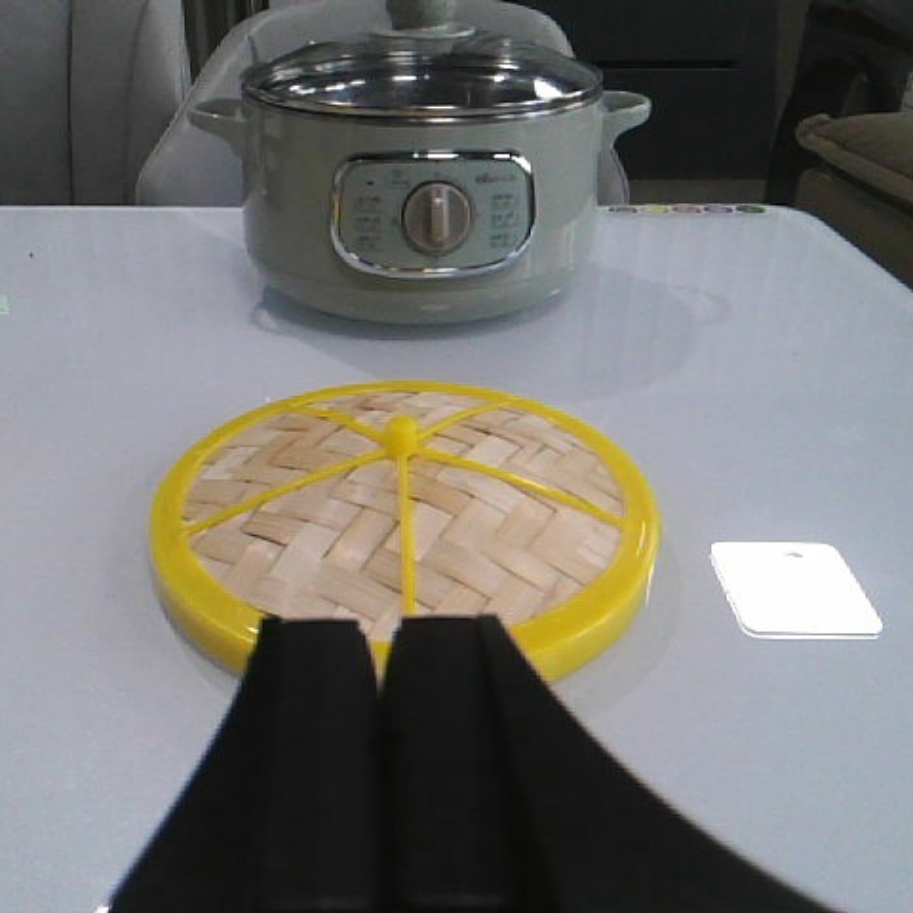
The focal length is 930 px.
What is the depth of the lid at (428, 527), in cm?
39.1
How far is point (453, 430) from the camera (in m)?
0.429
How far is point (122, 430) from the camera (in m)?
0.507
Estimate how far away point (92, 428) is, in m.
0.509
